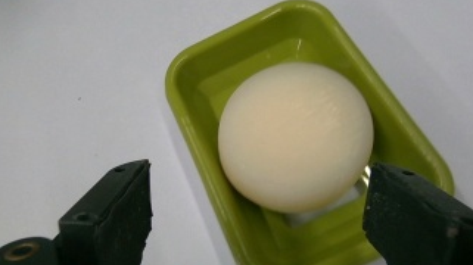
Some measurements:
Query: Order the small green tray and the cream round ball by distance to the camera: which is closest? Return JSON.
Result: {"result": "cream round ball"}
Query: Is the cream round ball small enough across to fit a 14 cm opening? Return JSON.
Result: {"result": true}
